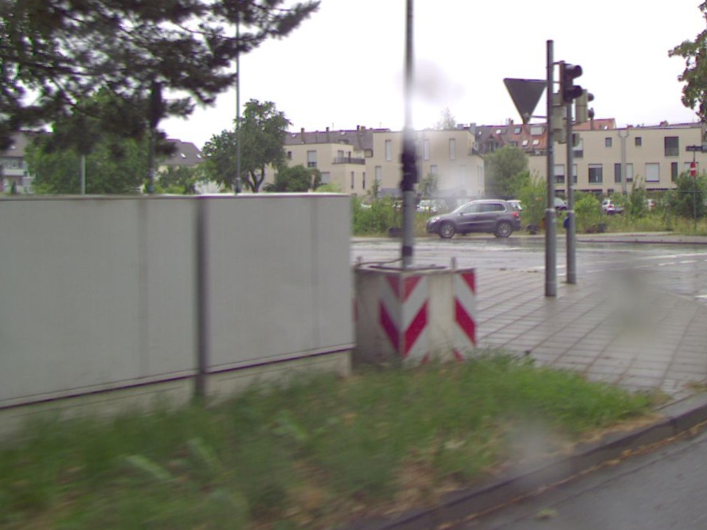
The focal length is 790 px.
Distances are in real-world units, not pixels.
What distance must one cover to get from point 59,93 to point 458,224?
23.2 metres

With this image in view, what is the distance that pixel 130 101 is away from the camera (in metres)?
13.6

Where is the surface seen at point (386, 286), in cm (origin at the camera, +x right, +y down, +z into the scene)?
(26, 15, 595)

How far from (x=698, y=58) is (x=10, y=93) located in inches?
1034

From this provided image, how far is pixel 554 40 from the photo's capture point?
10640 millimetres

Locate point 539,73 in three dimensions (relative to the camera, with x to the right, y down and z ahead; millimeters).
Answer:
(3096, -3061, 12705)

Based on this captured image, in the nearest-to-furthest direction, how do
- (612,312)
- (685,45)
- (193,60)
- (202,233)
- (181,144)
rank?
(202,233) < (612,312) < (193,60) < (181,144) < (685,45)

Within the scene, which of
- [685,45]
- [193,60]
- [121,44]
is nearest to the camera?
[121,44]

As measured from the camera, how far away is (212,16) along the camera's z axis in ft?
43.9

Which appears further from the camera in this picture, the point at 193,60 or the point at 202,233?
the point at 193,60

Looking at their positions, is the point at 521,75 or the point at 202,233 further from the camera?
the point at 521,75

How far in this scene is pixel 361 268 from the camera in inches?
246

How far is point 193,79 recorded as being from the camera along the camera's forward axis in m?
12.0

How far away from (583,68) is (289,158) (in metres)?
6.53

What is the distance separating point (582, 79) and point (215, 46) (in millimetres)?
6561

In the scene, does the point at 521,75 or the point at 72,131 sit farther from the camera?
the point at 72,131

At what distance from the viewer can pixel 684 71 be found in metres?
28.7

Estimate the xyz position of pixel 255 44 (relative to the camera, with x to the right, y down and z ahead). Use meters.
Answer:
(-1.72, -3.76, 13.85)

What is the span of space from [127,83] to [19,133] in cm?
226

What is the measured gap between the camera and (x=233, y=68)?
14145 millimetres

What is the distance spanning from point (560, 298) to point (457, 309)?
5.86 feet

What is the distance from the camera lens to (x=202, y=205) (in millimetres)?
5125

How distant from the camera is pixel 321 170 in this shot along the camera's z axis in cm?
585
